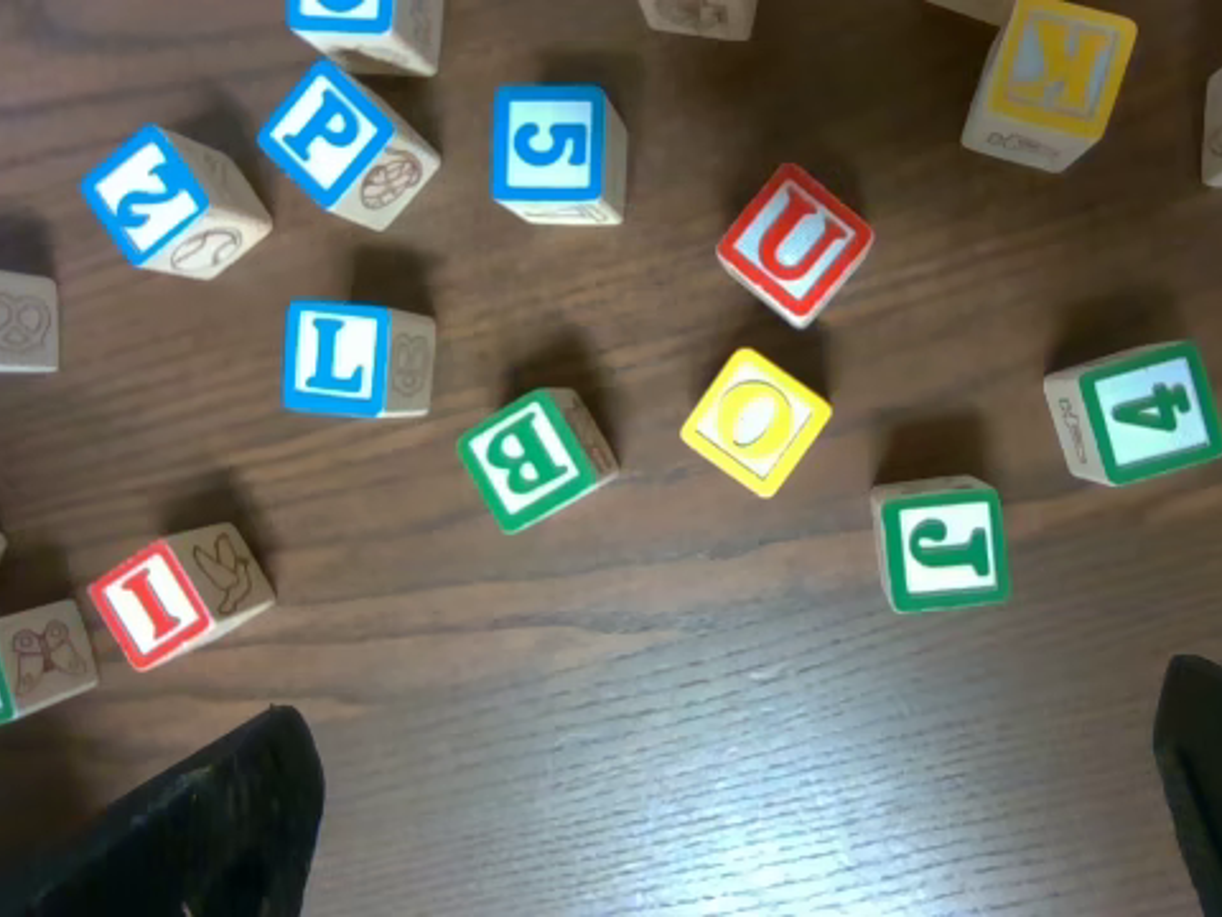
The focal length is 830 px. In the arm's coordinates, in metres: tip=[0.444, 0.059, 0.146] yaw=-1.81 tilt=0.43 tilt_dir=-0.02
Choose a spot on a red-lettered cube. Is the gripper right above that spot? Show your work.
Red-lettered cube: pixel (795, 245)
Where the gripper would land: (763, 565)
Gap right in the picture ≈ 0.009 m
Gap up in the picture ≈ 0.087 m
Picture right, in the arm's axes = (cos(yaw), sin(yaw)) = (cos(-1.81), sin(-1.81)) = (-0.237, -0.972)
Picture up, in the arm's axes = (-sin(yaw), cos(yaw)) = (0.972, -0.237)
Move = gap right × picture right + gap up × picture up = 0.009 × (-0.237, -0.972) + 0.087 × (0.972, -0.237) = (0.082, -0.029) m
New position = tip + move = (0.444, 0.059) + (0.082, -0.029) = (0.526, 0.030) m
Distance to move = √(0.082² + (-0.029)²) = 0.087 m
Lined up (within 0.02 m)? 0.087 ≥ 0.02, so no
